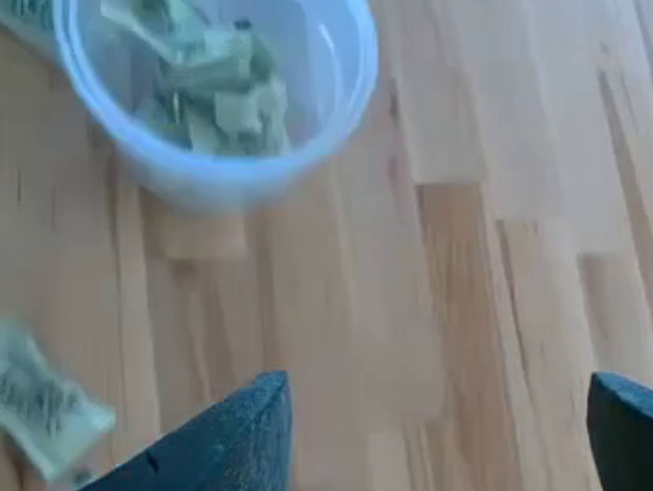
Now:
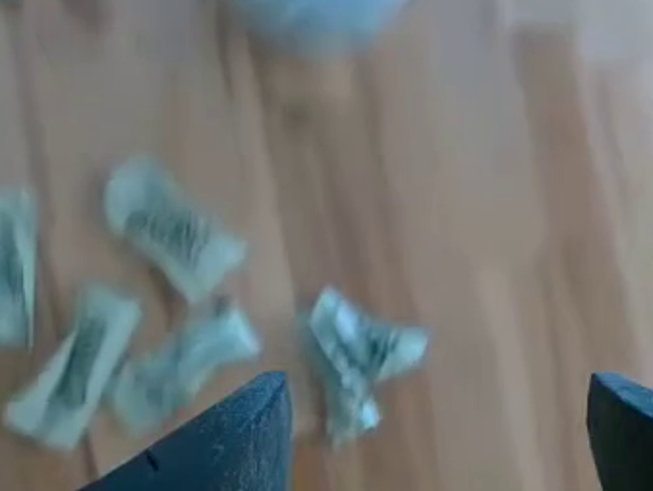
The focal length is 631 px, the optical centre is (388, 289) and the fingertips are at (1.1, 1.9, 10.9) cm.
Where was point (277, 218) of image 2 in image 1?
[152, 380]
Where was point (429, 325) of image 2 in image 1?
out of view
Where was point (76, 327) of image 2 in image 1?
out of view
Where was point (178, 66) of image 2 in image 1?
[60, 218]
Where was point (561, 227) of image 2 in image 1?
[456, 387]
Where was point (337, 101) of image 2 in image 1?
[228, 253]
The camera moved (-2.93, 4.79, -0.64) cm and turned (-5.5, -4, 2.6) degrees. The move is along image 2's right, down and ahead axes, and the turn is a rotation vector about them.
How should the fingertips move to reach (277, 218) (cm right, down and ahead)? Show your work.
Match in image 1: (152, 380)
Lens distortion: small
With the camera's turn undone = (152, 380) rotated by (5.5, 4, -2.6) degrees = (206, 327)
Parallax in y = 327 − 218 = 109 px
Pixels from centre = 327 − 289 = 38 px
Depth = (focal length × move down − pixels from centre × move ahead) / parallax = (631 × 4.79 − 38 × (-0.64)) / 109 = (3022.49 − (-24.32)) / 109 = 3046.81 / 109 = 28.0 cm
Right of the camera = (x − centre x) × depth / focal length = (277 − 388) × 28.0 / 631 = -4.9 cm
Down from the camera = (y − centre y) × depth / focal length = (218 − 289) × 28.0 / 631 = -3.2 cm
From the fingertips = (right, down, depth) − fingertips = (-4.9, -3.2, 28.0) − (1.1, 1.9, 10.9) = (-6.0, -5.1, 17.1) cm
Would the fingertips close on that exact spot? no
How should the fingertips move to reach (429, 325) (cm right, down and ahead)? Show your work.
Match in image 1: out of view, so can't triangulate
Depth by eye ≈ 28.8 cm
Right of the camera = (x − centre x) × depth / focal length = (429 − 388) × 28.8 / 631 = 1.9 cm
Down from the camera = (y − centre y) × depth / focal length = (325 − 289) × 28.8 / 631 = 1.6 cm
From the fingertips = (right, down, depth) − fingertips = (1.9, 1.6, 28.8) − (1.1, 1.9, 10.9) = (0.8, -0.3, 17.9) cm
Would the fingertips close on that exact spot? no
